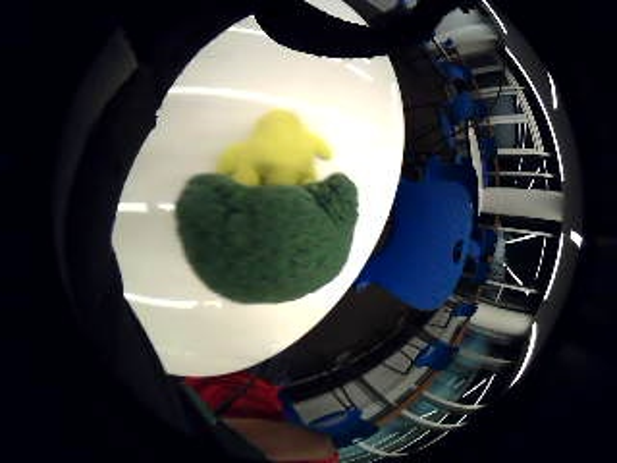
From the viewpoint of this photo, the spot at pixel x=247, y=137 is five inches away.
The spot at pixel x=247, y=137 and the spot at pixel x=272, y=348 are eleven inches apart.
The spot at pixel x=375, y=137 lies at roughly eight inches from the camera.
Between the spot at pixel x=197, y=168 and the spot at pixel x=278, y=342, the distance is nine inches.
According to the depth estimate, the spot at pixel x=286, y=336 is seven inches from the camera.
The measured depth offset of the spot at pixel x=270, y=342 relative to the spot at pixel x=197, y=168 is two inches.
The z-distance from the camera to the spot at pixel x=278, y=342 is seven inches.
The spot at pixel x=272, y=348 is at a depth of seven inches.
